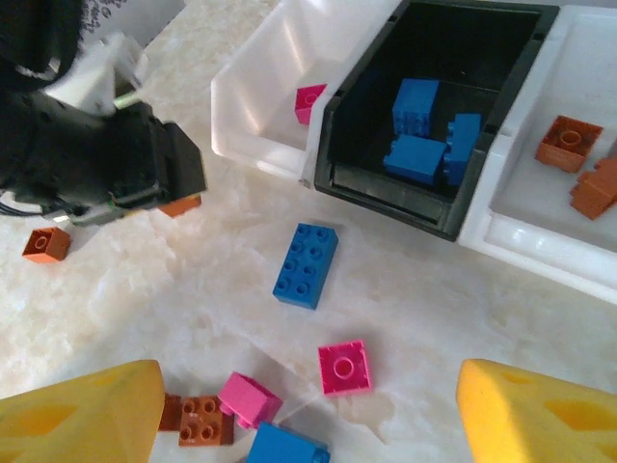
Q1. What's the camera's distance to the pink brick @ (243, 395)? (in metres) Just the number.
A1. 0.248

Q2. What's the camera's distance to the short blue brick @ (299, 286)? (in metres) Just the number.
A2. 0.285

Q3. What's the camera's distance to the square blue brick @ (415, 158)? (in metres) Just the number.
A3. 0.295

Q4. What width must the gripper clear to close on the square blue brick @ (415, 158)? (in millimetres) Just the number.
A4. 39

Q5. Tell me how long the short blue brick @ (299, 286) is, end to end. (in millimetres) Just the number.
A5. 64

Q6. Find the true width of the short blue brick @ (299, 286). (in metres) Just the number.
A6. 0.034

